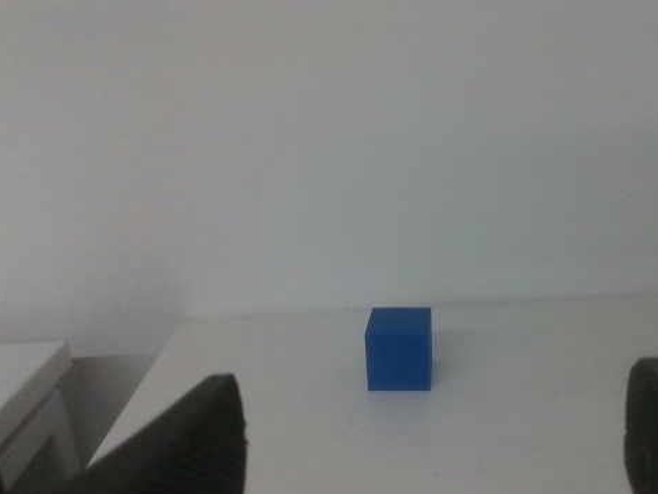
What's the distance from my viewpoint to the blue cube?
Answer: It's roughly 50.7 cm from the lens.
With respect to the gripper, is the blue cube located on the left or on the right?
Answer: Left!
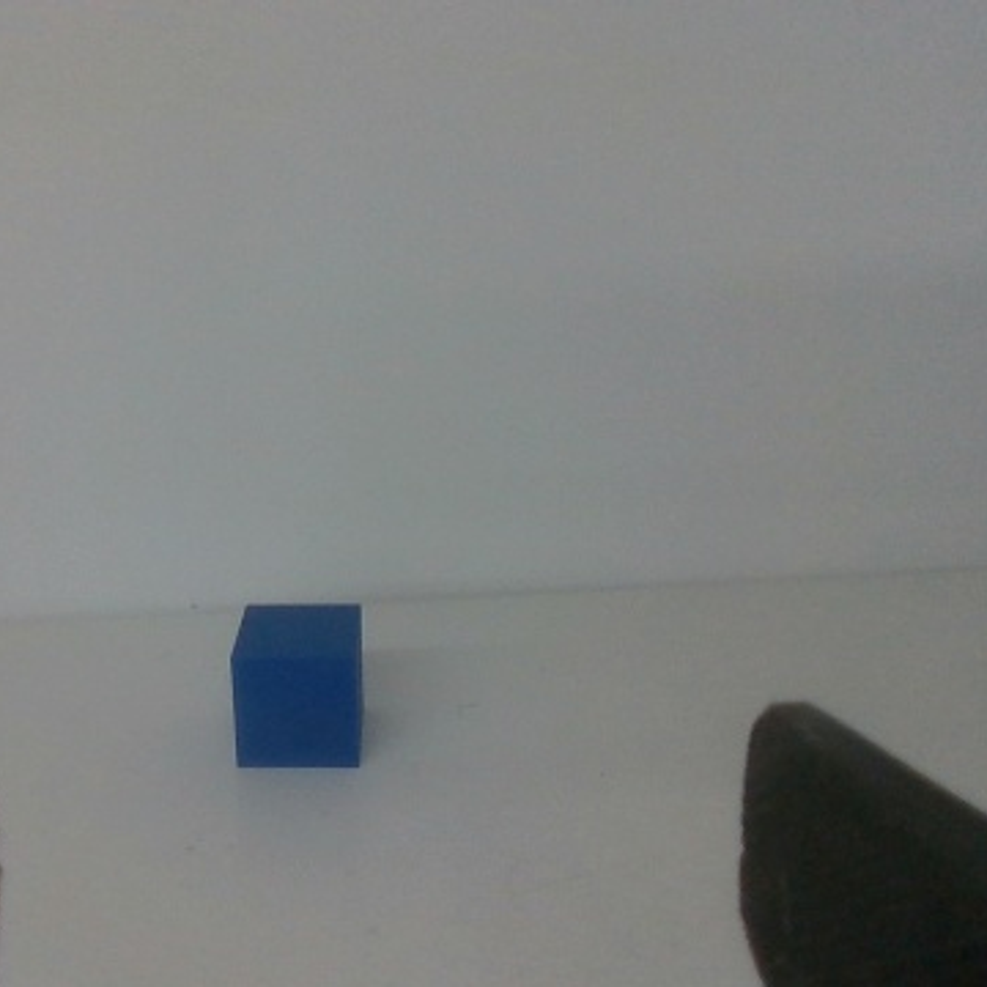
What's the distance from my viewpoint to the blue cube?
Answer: It's roughly 50.8 cm from the lens.
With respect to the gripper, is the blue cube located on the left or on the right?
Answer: Left!
